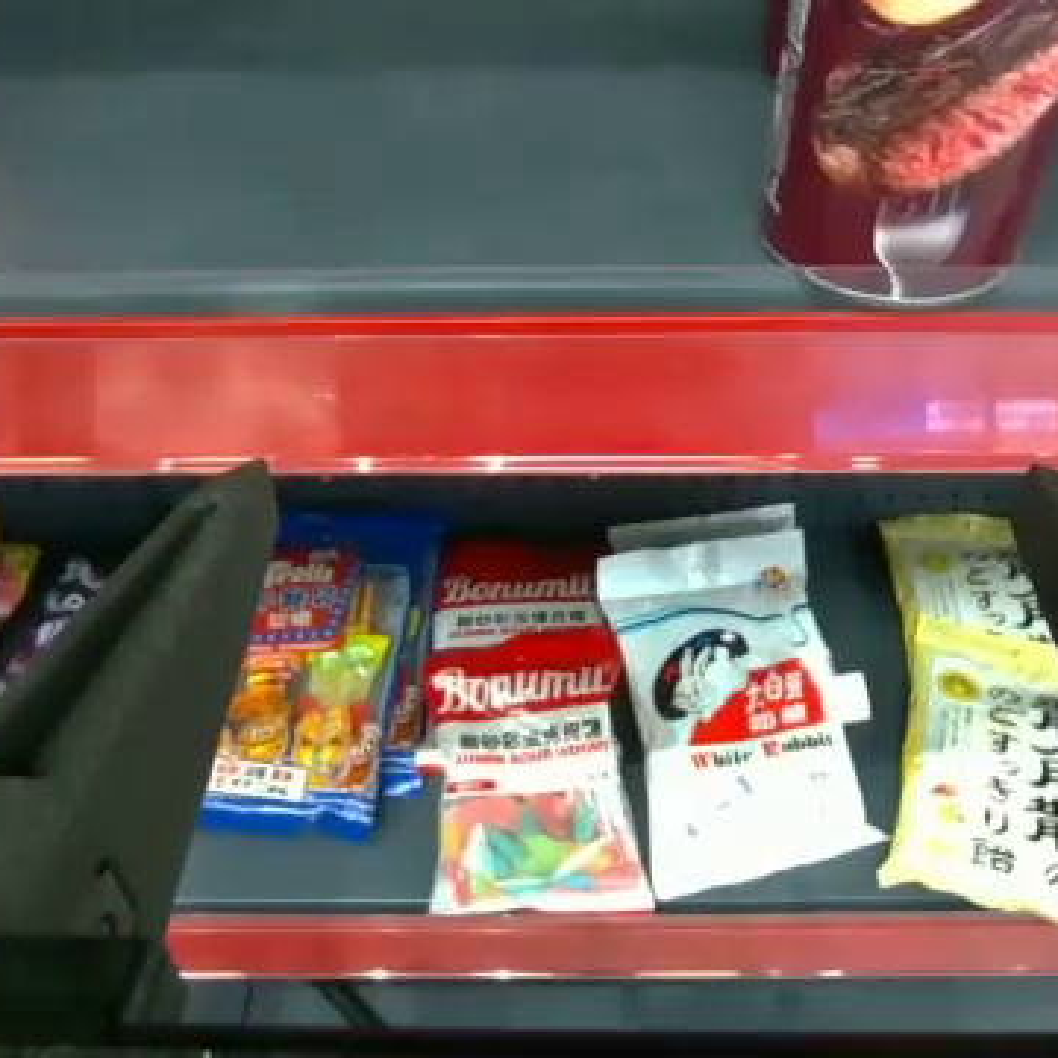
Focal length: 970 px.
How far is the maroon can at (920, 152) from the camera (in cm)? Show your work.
Physical size: about 6.0 cm
Opposite edges: (771, 152), (1047, 152)
Size in pixels = 1047 - 771 = 276 px
Distance = focal length * physical size / size in pixels = 970 * 6.0 / 276 = 21.1 cm
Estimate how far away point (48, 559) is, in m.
0.727
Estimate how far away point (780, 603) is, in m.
0.633
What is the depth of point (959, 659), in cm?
63.7
